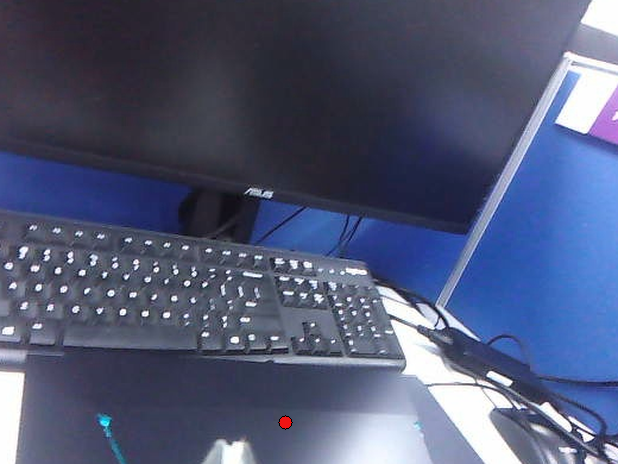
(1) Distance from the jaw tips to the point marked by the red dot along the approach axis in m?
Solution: ~0.222 m
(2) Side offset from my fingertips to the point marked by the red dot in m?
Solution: Right: 0.009 m
